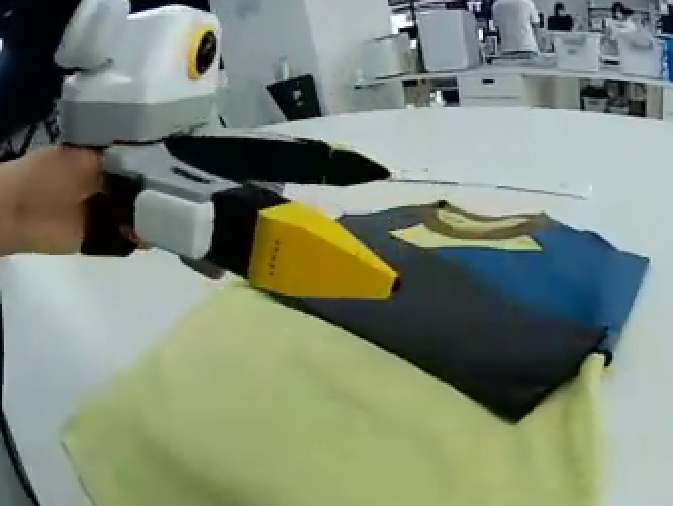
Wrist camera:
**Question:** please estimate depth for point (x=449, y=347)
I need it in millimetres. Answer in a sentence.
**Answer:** That's 266 millimetres.

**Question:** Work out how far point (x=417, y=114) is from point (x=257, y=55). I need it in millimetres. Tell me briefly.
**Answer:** Approximately 2435 millimetres.

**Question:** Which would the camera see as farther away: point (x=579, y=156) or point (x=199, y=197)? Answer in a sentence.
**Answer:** My answer is point (x=579, y=156).

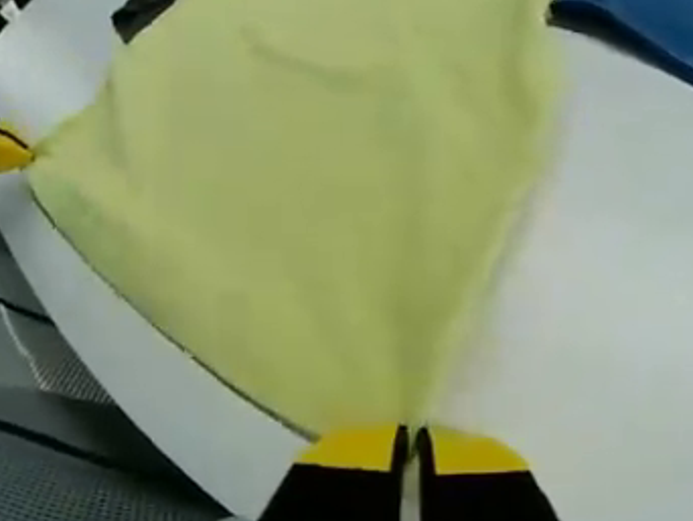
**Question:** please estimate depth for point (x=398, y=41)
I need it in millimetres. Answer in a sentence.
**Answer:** That's 215 millimetres.

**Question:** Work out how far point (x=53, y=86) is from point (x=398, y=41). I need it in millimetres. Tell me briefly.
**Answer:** Approximately 437 millimetres.

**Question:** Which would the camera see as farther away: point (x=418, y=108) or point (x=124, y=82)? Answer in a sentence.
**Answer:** My answer is point (x=124, y=82).

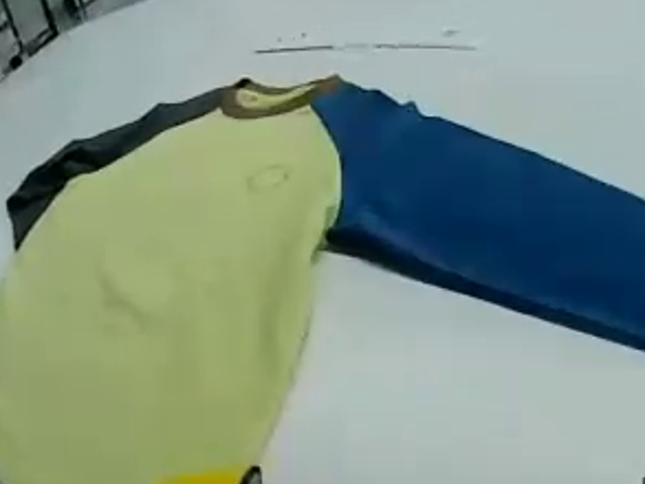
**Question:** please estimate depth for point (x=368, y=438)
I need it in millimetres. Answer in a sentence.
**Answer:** That's 197 millimetres.

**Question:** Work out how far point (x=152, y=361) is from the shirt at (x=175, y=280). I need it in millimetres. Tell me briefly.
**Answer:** Approximately 63 millimetres.

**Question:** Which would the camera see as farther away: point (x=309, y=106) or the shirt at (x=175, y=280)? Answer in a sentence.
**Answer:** My answer is point (x=309, y=106).

